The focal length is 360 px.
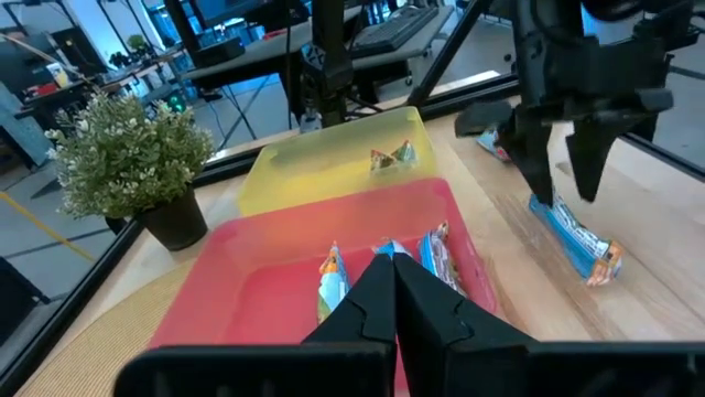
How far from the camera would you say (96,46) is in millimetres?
3962

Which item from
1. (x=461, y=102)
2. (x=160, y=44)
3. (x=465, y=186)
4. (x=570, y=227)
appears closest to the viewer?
(x=570, y=227)

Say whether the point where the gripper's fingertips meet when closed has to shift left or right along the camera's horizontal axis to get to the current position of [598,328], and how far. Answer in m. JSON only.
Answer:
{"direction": "right", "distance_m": 0.163}

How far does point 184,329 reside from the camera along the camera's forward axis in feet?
0.979

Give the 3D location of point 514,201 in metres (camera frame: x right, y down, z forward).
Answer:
(0.176, -0.001, 0.392)

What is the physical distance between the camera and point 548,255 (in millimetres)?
317

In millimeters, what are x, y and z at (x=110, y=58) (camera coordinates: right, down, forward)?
(-2825, -1657, 4076)

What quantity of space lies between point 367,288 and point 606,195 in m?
0.376

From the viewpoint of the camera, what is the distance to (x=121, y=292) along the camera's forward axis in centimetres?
45.9

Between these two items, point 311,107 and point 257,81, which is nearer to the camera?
point 311,107

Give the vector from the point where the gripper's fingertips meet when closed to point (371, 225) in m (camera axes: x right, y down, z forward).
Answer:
(0.008, 0.006, 0.275)

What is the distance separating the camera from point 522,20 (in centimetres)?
30.1

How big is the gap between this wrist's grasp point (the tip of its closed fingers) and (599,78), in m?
0.239

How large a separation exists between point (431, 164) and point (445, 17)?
33.06 inches

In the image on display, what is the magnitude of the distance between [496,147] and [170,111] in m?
0.422

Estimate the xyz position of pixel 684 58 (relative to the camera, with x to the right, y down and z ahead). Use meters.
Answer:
(2.105, -0.917, 2.262)

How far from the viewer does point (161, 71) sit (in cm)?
402.6

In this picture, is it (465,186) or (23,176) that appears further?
(23,176)

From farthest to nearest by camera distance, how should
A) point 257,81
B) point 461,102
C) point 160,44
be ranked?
point 160,44
point 257,81
point 461,102

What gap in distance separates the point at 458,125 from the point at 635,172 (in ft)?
0.673

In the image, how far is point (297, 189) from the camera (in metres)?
0.542

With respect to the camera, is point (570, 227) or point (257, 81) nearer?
point (570, 227)

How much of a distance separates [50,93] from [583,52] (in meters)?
4.419

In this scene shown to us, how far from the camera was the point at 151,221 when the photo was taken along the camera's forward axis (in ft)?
1.522

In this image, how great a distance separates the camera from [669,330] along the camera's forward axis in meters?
0.238

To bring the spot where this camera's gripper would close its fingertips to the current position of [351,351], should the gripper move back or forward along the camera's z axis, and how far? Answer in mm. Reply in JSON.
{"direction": "back", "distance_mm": 74}

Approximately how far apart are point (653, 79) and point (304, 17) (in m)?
0.484
